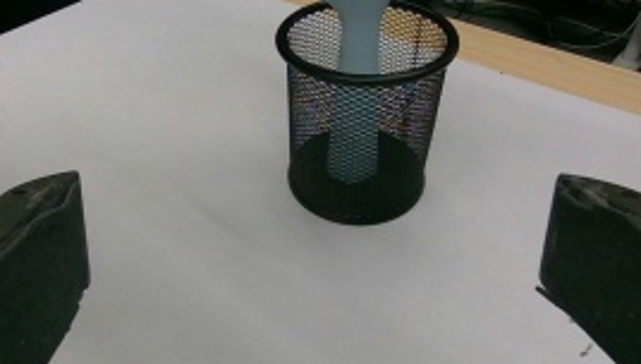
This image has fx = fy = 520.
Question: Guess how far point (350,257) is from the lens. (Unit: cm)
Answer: Depth: 28.2 centimeters.

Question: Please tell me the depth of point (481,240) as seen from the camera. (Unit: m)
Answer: 0.291 meters.

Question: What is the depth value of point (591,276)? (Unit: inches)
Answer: Point (591,276) sits about 3.3 inches away.

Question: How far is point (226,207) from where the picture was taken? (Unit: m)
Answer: Around 0.308 meters.

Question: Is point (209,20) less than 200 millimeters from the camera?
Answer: No

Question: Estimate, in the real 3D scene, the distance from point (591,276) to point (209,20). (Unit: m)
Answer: approx 0.457 meters

